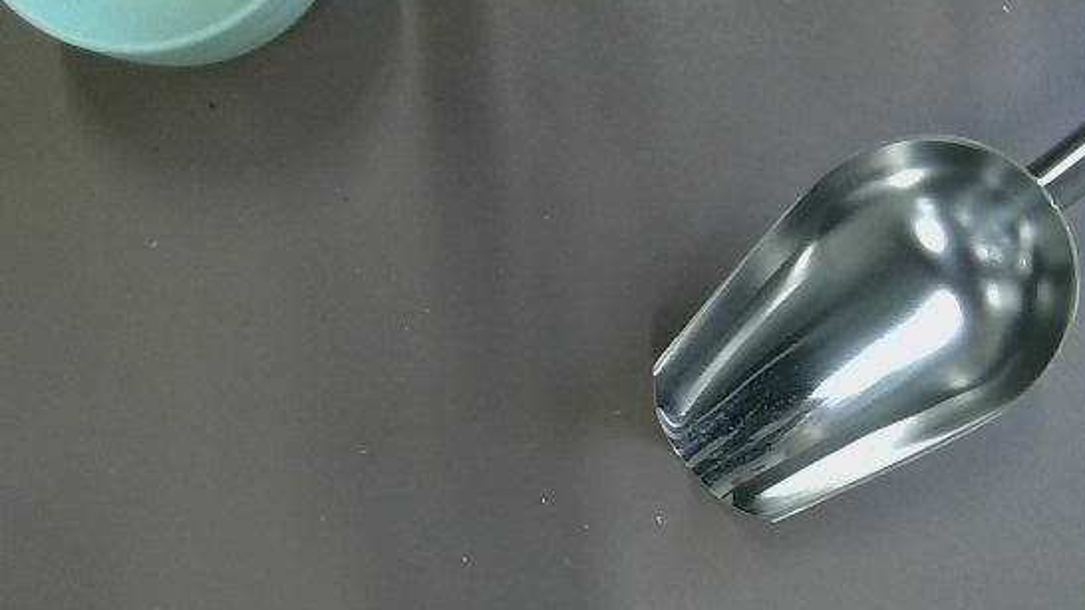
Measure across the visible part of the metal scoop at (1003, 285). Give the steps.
Actual size ≈ 8.3 cm
Endpoints: (934, 138), (1044, 371)
Size in pixels = sqrt((1044 - 934)^2 + (371 - 138)^2) = 258 px
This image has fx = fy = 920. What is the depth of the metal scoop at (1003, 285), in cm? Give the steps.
Distance = focal length * actual size / size in pixels = 920 * 8.3 / 258 = 29.6 cm
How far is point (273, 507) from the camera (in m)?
0.35
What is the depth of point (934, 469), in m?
0.34
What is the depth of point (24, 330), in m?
0.36
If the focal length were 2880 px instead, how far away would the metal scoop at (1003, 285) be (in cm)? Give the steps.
Distance = focal length * actual size / size in pixels = 2880 * 8.3 / 258 = 92.7 cm
